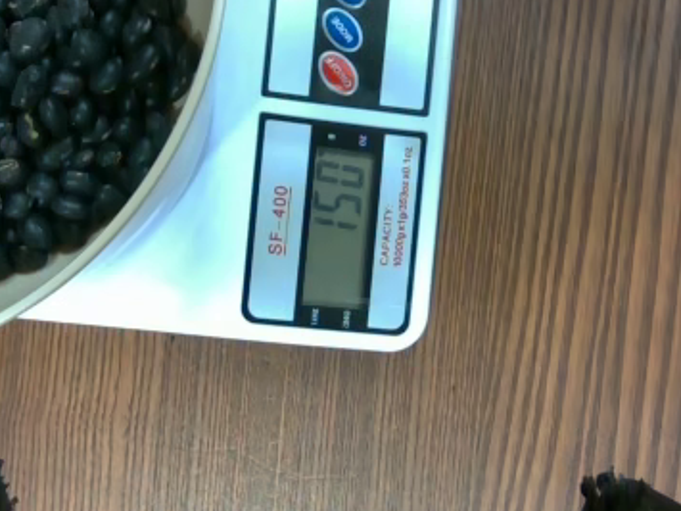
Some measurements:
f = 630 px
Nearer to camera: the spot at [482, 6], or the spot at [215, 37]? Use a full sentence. Weighing the spot at [482, 6] against the spot at [215, 37] for camera distance, the nearer is the spot at [215, 37].
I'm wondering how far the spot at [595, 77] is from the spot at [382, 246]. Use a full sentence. Going straight from the spot at [382, 246] to the spot at [595, 77] covers 3.9 in.
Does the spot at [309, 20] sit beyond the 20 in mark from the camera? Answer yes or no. no
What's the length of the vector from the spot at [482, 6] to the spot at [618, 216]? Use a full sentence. Measured point to point, the spot at [482, 6] and the spot at [618, 216] are 3.5 in apart.
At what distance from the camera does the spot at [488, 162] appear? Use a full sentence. From where the picture was taken, the spot at [488, 162] is about 8.8 in away.
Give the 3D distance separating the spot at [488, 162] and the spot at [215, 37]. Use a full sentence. The actual distance between the spot at [488, 162] and the spot at [215, 37] is close to 5.0 in.
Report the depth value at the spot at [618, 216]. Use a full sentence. The range from the camera to the spot at [618, 216] is 8.8 in.
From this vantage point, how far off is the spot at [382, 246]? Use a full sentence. Relative to the camera, the spot at [382, 246] sits at a depth of 8.1 in.
